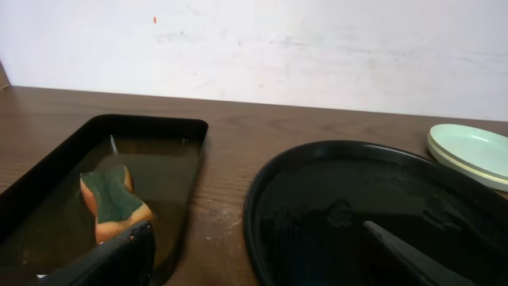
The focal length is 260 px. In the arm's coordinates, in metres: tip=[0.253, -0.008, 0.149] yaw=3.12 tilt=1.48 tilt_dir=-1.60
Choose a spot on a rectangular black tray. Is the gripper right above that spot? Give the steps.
Rectangular black tray: pixel (154, 144)
Where the gripper would land: below the image
Offset right in the image: about -0.153 m
Offset up in the image: about 0.299 m
Image right, in the arm's axes = (cos(yaw), sin(yaw)) = (cos(3.12), sin(3.12)) = (-1.000, 0.022)
Image up, in the arm's axes = (-sin(yaw), cos(yaw)) = (-0.022, -1.000)
Move = offset right * image right + offset up * image up = -0.153 * (-1.000, 0.022) + 0.299 * (-0.022, -1.000) = (0.146, -0.302) m
New position = tip + move = (0.253, -0.008) + (0.146, -0.302) = (0.399, -0.310) m
Distance to move = sqrt(0.146^2 + (-0.302)^2) = 0.335 m
Lined up (within 0.02 m)? 0.335 >= 0.02, so no
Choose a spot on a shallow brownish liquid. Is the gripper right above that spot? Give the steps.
Shallow brownish liquid: pixel (53, 237)
Where the gripper would land: below the image
Offset right in the image: about -0.193 m
Offset up in the image: about 0.110 m
Image right, in the arm's axes = (cos(yaw), sin(yaw)) = (cos(3.12), sin(3.12)) = (-1.000, 0.022)
Image up, in the arm's axes = (-sin(yaw), cos(yaw)) = (-0.022, -1.000)
Move = offset right * image right + offset up * image up = -0.193 * (-1.000, 0.022) + 0.110 * (-0.022, -1.000) = (0.191, -0.114) m
New position = tip + move = (0.253, -0.008) + (0.191, -0.114) = (0.444, -0.122) m
Distance to move = sqrt(0.191^2 + (-0.114)^2) = 0.222 m
Lined up (within 0.02 m)? 0.222 >= 0.02, so no
